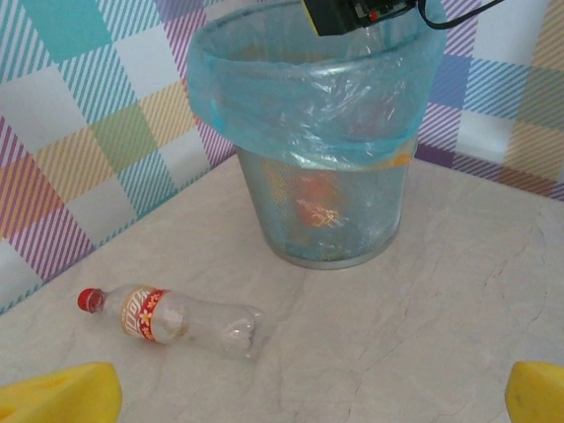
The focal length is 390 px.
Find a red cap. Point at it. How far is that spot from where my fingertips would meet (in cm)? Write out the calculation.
Where the fingertips would meet: pixel (313, 383), depth ~ 9.3 cm
Red cap: pixel (91, 299), depth ~ 48.4 cm
Ahead = object depth - fingertip depth = 48.4 - 9.3 = 39.1 cm
Right of the fingertips ~ -27.6 cm
Down from the fingertips ~ 4.3 cm
Straight-line distance = sqrt(ahead**2 + right**2 + down**2) = sqrt(39.1**2 + (-27.6)**2 + 4.3**2) = 48.1 cm
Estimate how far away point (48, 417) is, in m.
0.069
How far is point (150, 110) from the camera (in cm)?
63.3
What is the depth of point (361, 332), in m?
0.460
